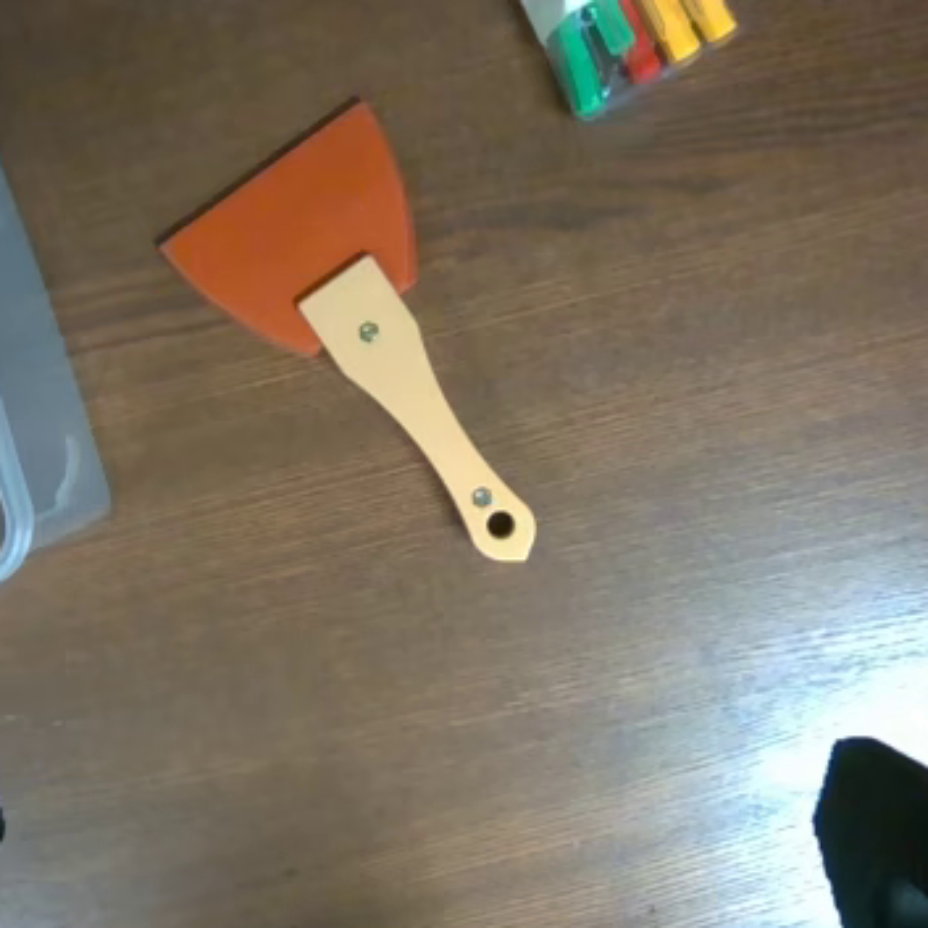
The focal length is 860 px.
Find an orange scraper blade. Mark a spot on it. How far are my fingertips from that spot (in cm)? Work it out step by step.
Where the fingertips would meet: at (392, 783), depth ≈ 9.5 cm
Orange scraper blade: at (316, 214), depth ≈ 33.1 cm
Forward = object depth − fingertip depth = 33.1 − 9.5 = 23.6 cm
Right of the fingertips ≈ -3.0 cm
Down from the fingertips ≈ -13.4 cm
Total distance = √(forward² + right² + down²) = √(23.6² + (-3.0)² + (-13.4)²) = 27.3 cm
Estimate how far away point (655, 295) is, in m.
0.34
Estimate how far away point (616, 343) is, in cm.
33.7
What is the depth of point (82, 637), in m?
0.35
